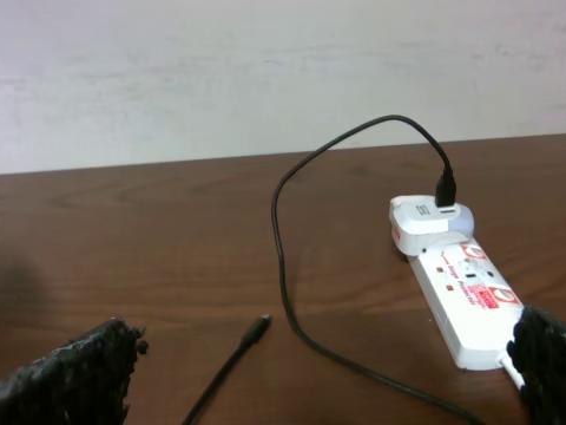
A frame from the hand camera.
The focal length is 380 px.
<question>What's the distance from my viewpoint to the plug at (x=257, y=327) in inches?</question>
<answer>Approximately 12.2 inches.</answer>
<question>how far is it point (x=228, y=218) to point (x=112, y=178)
[inches]</question>
<answer>Around 9.2 inches, point to point.</answer>
<question>Verify: point (x=112, y=178) has smaller depth from the camera than the white socket strip at (x=471, y=289). Answer yes or no.</question>
<answer>No</answer>
<question>Give me the depth of the adapter at (x=421, y=221). [inches]</question>
<answer>The camera is 12.9 inches from the adapter at (x=421, y=221).</answer>
<question>Please tell me the depth of point (x=476, y=44) as seen from the camera. [inches]</question>
<answer>20.7 inches or so.</answer>
<question>Say the depth of point (x=5, y=133). [inches]</question>
<answer>Maybe 23.7 inches.</answer>
<question>I want to know how far point (x=228, y=218) is from the camera. [inches]</question>
<answer>I'd estimate 18.2 inches.</answer>
